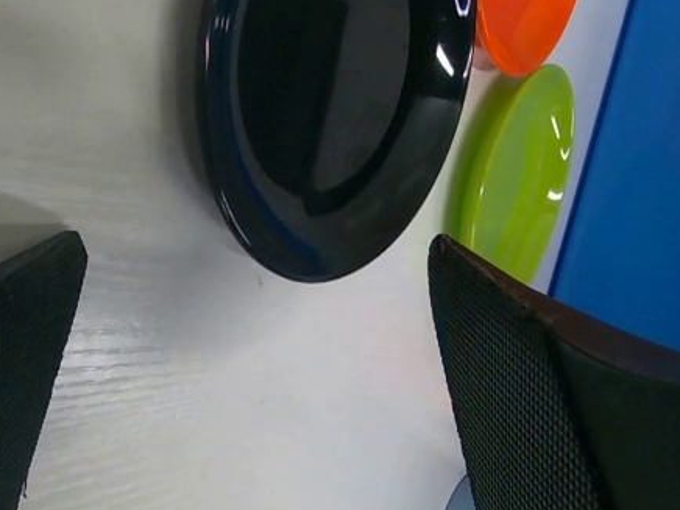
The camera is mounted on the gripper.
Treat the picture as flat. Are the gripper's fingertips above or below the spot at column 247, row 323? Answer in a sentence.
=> The gripper's fingertips appear above the spot at column 247, row 323 in the picture.
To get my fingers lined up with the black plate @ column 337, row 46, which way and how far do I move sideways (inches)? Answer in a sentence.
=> Lining my fingers up with the black plate @ column 337, row 46 takes a sideways move of 1.0 in right.
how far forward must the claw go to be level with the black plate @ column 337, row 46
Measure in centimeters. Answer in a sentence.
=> Along where the gripper points, the separation between its tips and the black plate @ column 337, row 46 is 8.1 cm.
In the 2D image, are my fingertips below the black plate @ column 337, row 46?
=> Yes.
